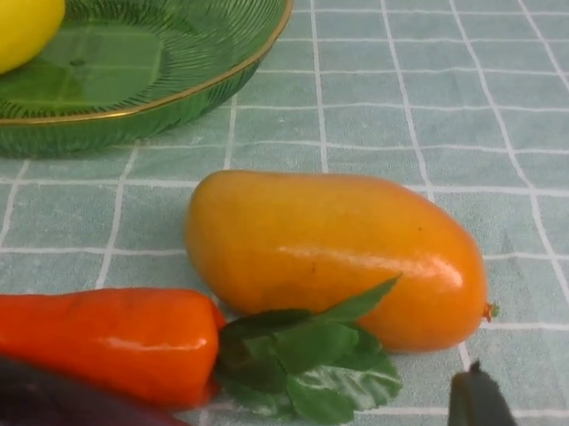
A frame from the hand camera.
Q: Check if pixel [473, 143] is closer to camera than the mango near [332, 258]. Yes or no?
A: No
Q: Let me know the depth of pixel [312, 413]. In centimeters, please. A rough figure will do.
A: 24 centimeters
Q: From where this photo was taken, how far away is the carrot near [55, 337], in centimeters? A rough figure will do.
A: 24 centimeters
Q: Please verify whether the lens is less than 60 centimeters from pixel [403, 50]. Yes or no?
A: Yes
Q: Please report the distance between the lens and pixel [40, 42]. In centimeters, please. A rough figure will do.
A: 40 centimeters
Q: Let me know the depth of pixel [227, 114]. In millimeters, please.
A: 398 millimeters
